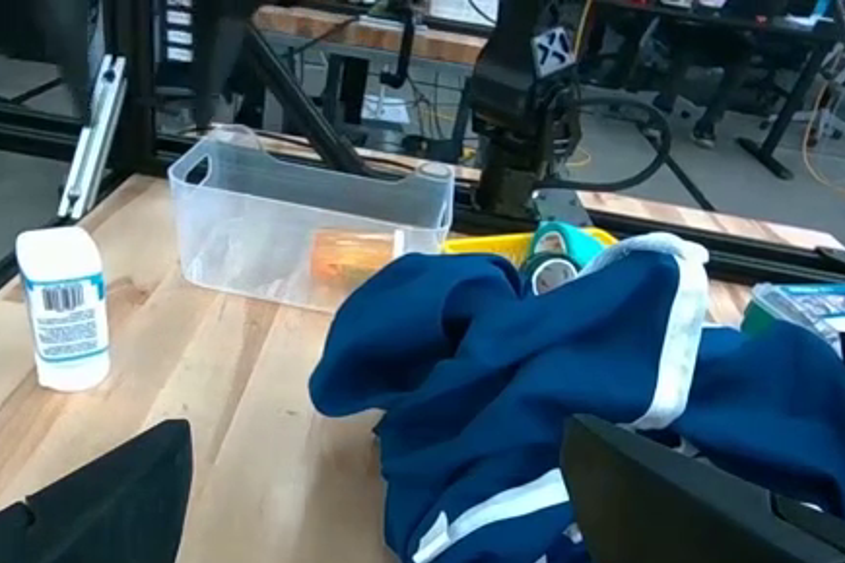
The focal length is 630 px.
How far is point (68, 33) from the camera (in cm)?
25.8
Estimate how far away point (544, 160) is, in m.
0.548
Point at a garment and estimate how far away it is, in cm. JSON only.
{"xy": [480, 360], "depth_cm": 22.1}
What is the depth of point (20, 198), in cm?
229.1
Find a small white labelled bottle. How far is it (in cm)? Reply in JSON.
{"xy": [57, 253], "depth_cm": 32.3}
